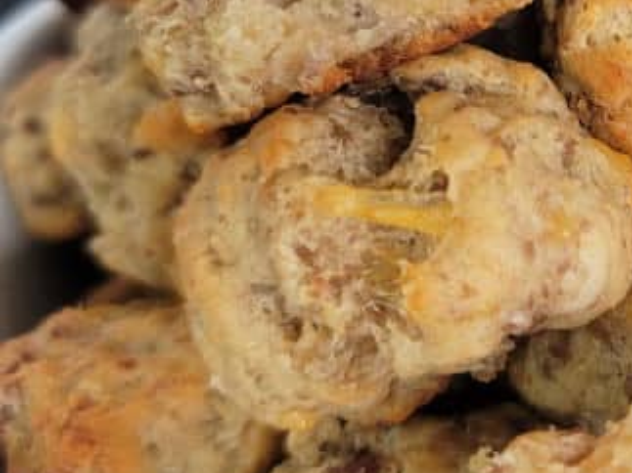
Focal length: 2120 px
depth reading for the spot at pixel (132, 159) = 24.5 cm
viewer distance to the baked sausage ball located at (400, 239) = 20.5 cm
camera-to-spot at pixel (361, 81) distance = 21.8 cm
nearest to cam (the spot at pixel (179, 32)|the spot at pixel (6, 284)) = the spot at pixel (179, 32)
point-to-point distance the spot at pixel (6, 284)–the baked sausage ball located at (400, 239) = 7.4 cm
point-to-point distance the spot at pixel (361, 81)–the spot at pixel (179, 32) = 1.9 cm
